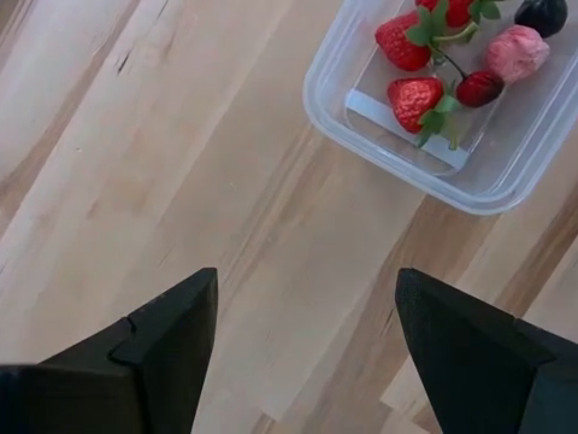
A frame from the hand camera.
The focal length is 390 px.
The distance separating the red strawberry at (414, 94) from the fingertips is 5.9 inches.
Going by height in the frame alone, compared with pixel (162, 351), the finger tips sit higher.
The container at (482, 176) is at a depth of 9.3 inches.
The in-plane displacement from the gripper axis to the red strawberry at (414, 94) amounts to 2.5 inches to the right and 1.9 inches up.
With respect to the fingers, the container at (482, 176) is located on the right.
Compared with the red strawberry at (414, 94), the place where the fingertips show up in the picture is lower.
